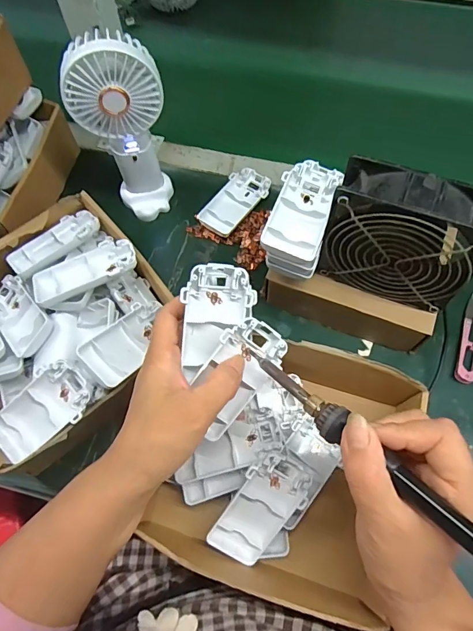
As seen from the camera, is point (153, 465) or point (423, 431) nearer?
point (423, 431)

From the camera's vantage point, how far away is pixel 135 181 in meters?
0.474

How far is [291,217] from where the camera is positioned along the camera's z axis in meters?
0.339

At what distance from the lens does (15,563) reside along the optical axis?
0.279 meters

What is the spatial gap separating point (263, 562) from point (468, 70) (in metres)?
0.835

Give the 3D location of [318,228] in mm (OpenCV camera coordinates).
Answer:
(67, -71, 336)

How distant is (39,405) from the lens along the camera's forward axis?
13.49 inches

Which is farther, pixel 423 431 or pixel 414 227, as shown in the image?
pixel 414 227

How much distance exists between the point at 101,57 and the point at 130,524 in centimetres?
36.6

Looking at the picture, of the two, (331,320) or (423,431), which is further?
(331,320)

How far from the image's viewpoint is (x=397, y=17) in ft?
2.319

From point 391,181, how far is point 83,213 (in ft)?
1.001

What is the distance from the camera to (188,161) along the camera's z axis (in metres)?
0.529

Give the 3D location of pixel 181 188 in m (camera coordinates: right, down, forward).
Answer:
(-0.069, -0.158, 0.514)

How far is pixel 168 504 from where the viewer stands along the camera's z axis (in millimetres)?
364

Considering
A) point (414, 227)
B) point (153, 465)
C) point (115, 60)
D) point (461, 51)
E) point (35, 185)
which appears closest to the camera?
point (153, 465)

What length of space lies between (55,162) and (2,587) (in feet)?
1.378

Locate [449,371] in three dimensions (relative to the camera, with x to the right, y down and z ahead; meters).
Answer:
(0.214, 0.056, 0.416)

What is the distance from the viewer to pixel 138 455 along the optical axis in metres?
0.263

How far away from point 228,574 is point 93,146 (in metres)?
0.513

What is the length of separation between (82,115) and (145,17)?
0.408 meters

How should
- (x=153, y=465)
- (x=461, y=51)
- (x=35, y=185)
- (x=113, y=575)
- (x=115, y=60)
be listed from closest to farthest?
(x=153, y=465), (x=115, y=60), (x=113, y=575), (x=35, y=185), (x=461, y=51)

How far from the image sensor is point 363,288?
0.394 m
